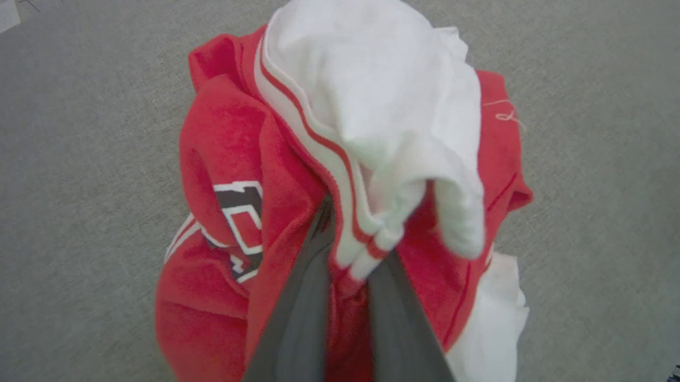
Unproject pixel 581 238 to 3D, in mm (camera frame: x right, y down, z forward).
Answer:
(135, 32, 138)

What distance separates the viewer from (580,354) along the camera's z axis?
0.405 feet

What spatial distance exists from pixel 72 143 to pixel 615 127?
31.6 centimetres

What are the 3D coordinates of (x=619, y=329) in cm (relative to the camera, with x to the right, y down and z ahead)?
(15.3, 8.1, 13.0)

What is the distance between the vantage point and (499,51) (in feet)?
0.538

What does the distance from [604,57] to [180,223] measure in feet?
0.975

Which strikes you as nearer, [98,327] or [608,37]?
[98,327]

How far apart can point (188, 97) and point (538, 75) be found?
0.212 m

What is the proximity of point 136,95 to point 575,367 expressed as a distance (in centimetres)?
26.4

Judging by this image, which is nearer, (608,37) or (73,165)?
(73,165)

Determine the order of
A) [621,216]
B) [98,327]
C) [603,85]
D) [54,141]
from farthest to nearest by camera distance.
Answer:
[603,85], [621,216], [54,141], [98,327]

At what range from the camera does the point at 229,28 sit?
0.494 feet

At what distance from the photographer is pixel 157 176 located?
12.0 centimetres

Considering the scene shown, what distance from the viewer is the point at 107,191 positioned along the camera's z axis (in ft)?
0.379

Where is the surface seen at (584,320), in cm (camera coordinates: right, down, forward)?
(12.9, 7.3, 12.8)

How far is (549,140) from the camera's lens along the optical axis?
0.150 m

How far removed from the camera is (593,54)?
179mm

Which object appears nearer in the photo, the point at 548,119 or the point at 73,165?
the point at 73,165

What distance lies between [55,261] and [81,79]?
0.095m

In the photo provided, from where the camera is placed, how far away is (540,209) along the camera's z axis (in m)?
0.138

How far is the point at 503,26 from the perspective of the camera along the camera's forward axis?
0.564 feet

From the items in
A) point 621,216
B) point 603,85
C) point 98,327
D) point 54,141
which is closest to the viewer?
point 98,327

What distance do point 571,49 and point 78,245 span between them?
0.313 metres
